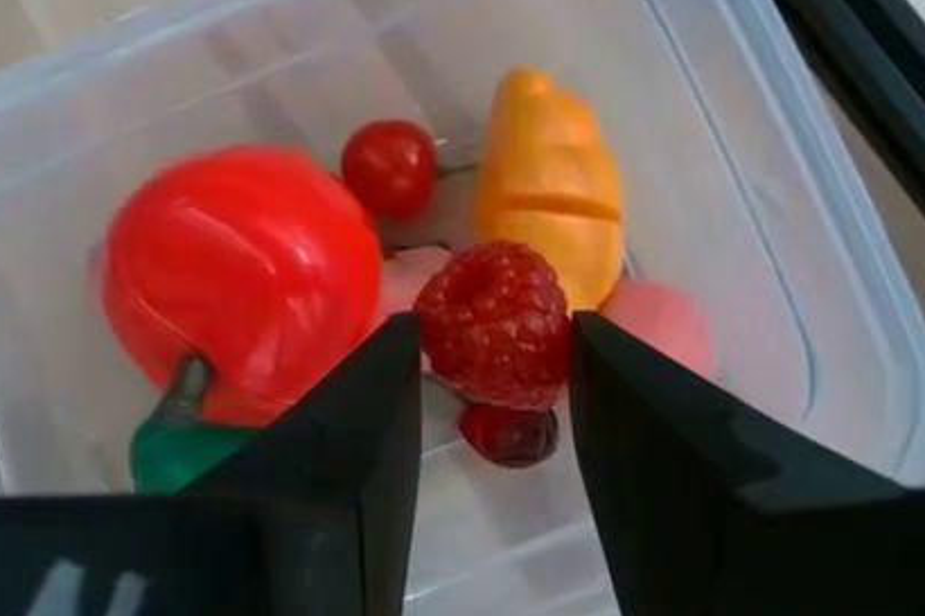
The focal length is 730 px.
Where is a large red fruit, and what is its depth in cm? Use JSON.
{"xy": [240, 271], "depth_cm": 13.7}
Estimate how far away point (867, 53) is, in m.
0.189
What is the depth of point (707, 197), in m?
0.202
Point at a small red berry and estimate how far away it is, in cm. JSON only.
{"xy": [492, 319], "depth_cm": 10.4}
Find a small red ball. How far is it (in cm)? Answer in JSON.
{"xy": [389, 168], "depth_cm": 18.6}
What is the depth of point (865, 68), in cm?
18.9
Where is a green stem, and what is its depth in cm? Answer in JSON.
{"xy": [179, 447], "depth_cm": 16.2}
